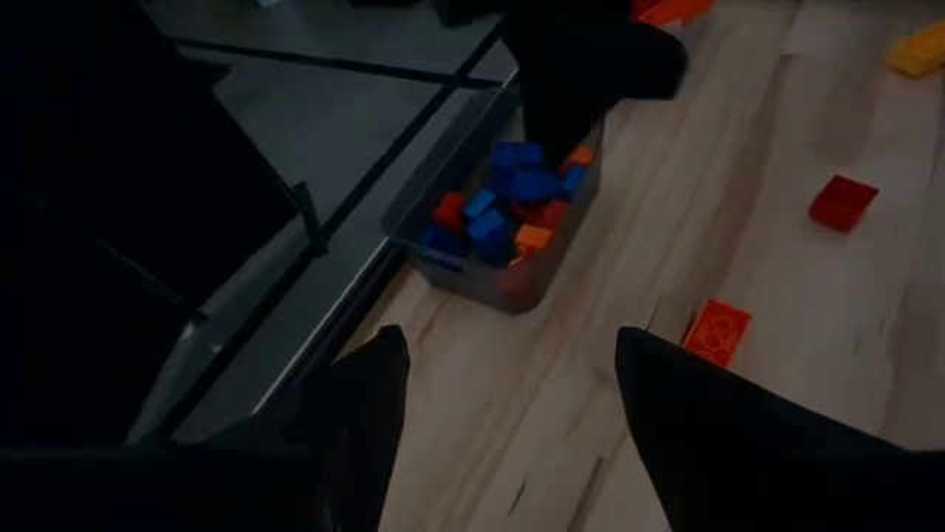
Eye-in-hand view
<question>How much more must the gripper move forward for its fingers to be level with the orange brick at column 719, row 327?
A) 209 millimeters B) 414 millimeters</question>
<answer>A)</answer>
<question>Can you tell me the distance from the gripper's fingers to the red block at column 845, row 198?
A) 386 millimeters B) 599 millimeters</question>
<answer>A)</answer>
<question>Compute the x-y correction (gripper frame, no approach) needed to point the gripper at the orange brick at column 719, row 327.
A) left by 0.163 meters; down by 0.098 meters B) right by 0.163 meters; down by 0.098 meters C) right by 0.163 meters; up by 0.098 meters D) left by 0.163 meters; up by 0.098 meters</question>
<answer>B)</answer>
